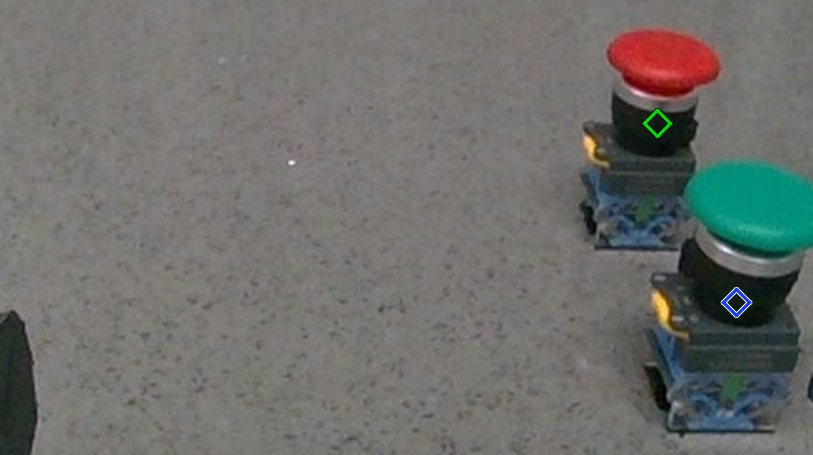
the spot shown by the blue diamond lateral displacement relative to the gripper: Right by 10 centimeters.
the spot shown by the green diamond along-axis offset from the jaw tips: 22 centimeters.
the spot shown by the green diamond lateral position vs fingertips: Right by 11 centimeters.
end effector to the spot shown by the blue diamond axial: 13 centimeters.
